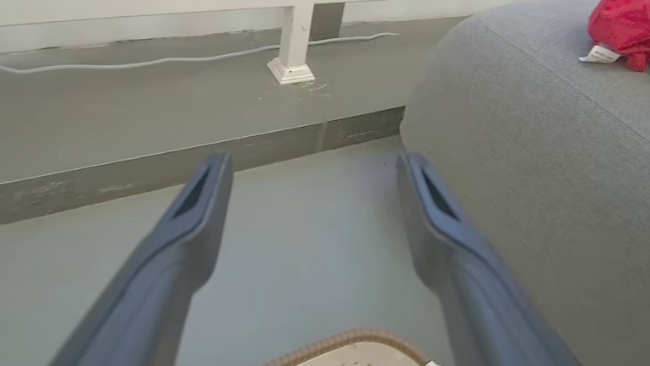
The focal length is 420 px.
The spot at 473,115 — depth?

The range from the camera to the spot at 473,115 is 498 mm.

The grey seat near 647,215 — depth?

The range from the camera to the grey seat near 647,215 is 369 mm.

The spot at 520,95 — depth?

The range from the camera to the spot at 520,95 is 449 mm.

The raised ledge near 14,189 — depth?

The range from the camera to the raised ledge near 14,189 is 513 mm.

